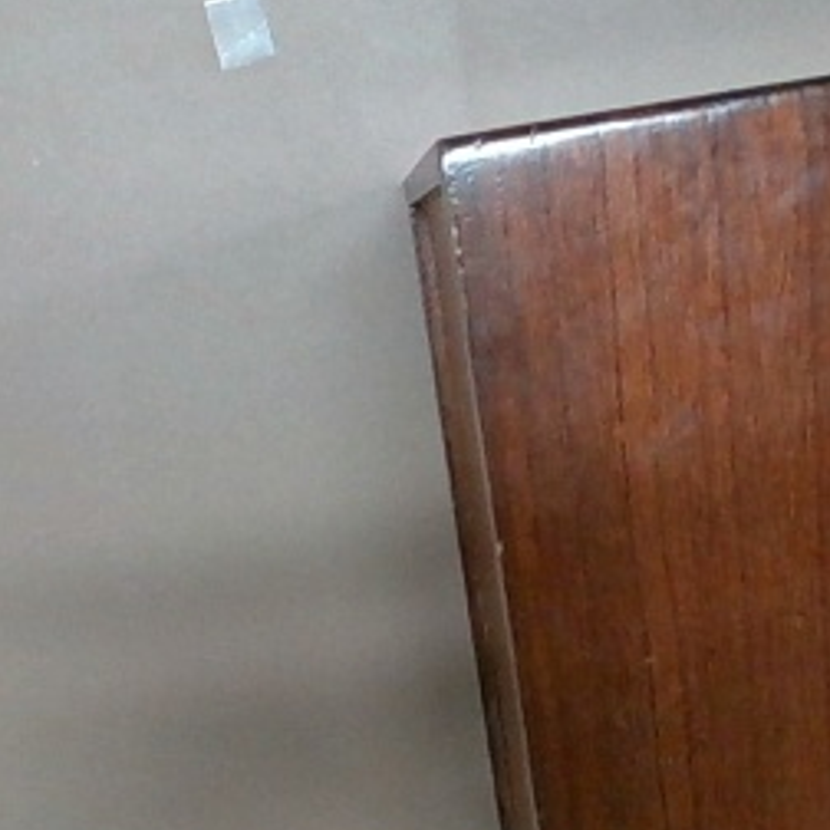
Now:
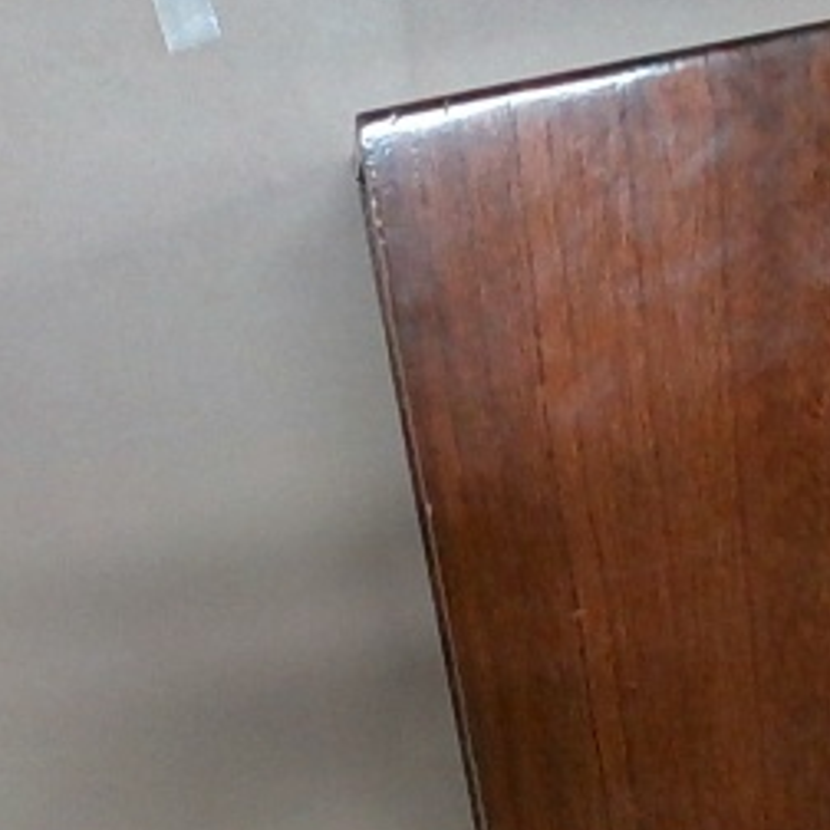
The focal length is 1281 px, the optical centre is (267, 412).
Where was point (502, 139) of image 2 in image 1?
[589, 171]
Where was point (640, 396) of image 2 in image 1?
[721, 439]
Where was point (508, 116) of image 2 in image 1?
[597, 147]
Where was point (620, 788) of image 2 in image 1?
out of view
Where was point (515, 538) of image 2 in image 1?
[587, 581]
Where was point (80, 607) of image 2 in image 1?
[110, 631]
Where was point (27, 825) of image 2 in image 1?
out of view
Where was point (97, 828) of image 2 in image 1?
out of view
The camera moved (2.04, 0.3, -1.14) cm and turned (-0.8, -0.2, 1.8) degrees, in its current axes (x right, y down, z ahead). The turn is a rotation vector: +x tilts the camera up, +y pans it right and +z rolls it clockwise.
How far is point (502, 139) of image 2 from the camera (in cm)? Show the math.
In image 1: (589, 171)
Lens distortion: small
Without the rotation = (589, 171) rotated by (0.8, 0.2, -1.8) degrees = (587, 142)
Shift in x = 587 - 502 = 85 px
Pixels from centre = 587 - 267 = 320 px
Depth = (focal length * move right - pixels from centre * move ahead) / shift = (1281 * 2.04 - 320 * (-1.14)) / 85 = (2613.24 - (-364.8)) / 85 = 2978.04 / 85 = 35.0 cm
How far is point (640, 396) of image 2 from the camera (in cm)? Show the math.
In image 1: (721, 439)
Lens distortion: small
Without the rotation = (721, 439) rotated by (0.8, 0.2, -1.8) degrees = (726, 407)
Shift in x = 726 - 640 = 86 px
Pixels from centre = 726 - 267 = 459 px
Depth = (focal length * move right - pixels from centre * move ahead) / shift = (1281 * 2.04 - 459 * (-1.14)) / 86 = (2613.24 - (-523.26)) / 86 = 3136.5 / 86 = 36.5 cm
